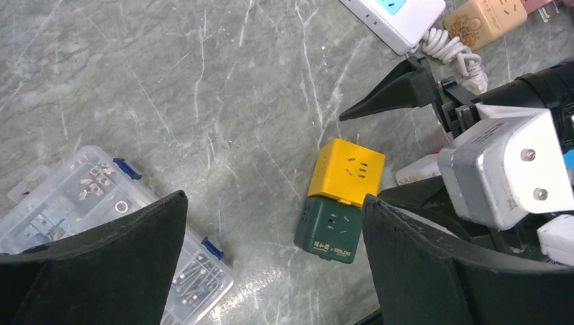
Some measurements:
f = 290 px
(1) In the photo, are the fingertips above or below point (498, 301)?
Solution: above
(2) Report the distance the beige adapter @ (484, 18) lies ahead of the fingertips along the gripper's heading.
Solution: 0.263m
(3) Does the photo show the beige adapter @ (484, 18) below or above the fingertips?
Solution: above
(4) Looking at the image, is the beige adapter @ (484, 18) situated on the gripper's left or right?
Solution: right
